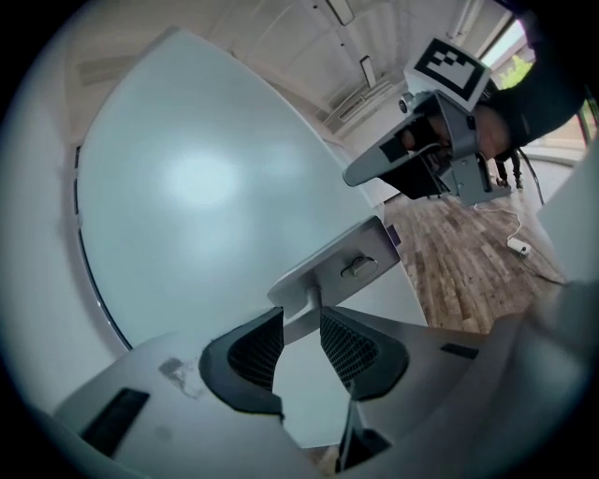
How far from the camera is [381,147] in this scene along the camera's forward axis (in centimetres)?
10.9

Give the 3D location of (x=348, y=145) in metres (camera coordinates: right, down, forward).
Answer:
(1.496, -3.058, 3.978)

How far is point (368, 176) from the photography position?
13.6 centimetres

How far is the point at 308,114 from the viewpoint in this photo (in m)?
2.987

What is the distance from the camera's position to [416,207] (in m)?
2.403

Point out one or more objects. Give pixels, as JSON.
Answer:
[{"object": "lever", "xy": [318, 309]}]

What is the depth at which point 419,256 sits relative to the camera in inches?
53.24

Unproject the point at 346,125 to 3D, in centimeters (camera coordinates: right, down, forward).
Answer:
(135.7, -349.6, 354.7)

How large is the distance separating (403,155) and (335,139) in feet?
15.154

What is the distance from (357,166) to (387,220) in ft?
11.119

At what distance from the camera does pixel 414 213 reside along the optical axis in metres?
2.277

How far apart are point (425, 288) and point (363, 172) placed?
1411 mm

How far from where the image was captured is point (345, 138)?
3.915 m

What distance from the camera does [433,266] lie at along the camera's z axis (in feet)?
3.592
